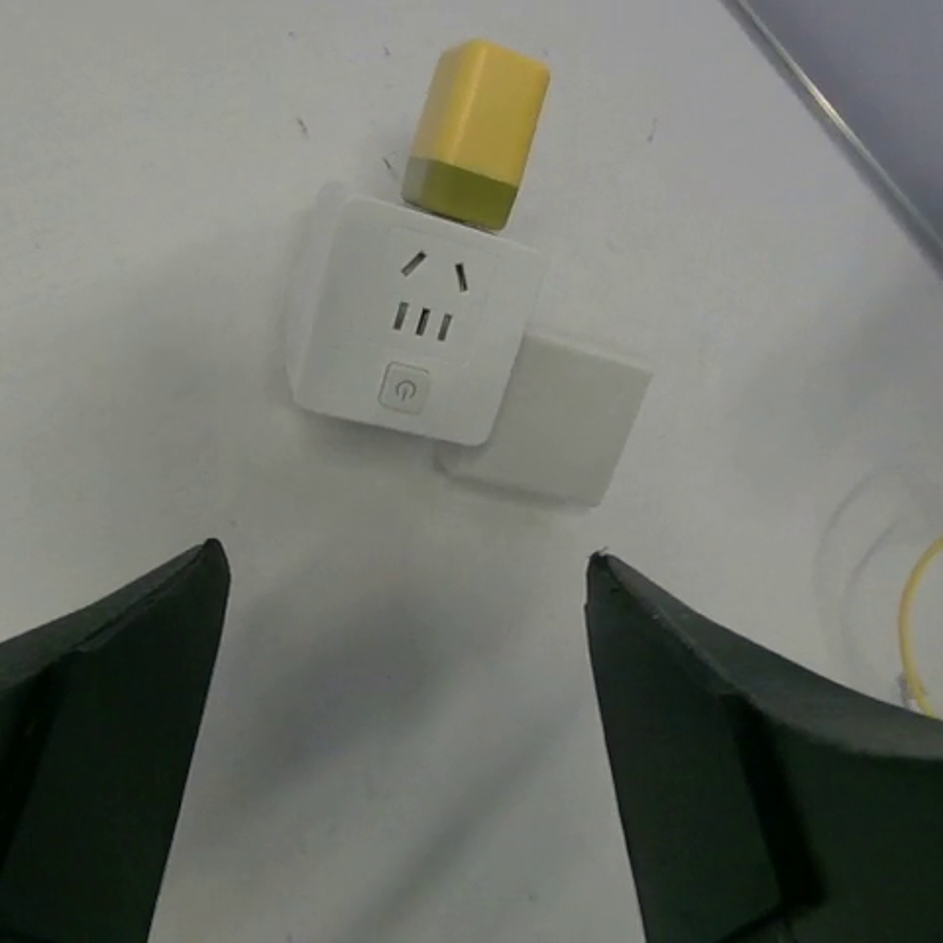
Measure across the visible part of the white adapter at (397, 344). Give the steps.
Physical size ≈ 5.7 cm
Opposite edges: (372, 423), (437, 219)
Size in pixels = sqrt((437 - 372)^2 + (423 - 219)^2) = 214 px
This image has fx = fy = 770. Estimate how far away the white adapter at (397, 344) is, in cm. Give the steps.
Distance = focal length * physical size / size in pixels = 770 * 5.7 / 214 = 20.5 cm
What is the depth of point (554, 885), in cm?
24.1
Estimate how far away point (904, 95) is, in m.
0.468
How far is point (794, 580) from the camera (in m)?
0.318
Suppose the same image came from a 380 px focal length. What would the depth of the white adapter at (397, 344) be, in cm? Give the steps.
Distance = focal length * physical size / size in pixels = 380 * 5.7 / 214 = 10.1 cm
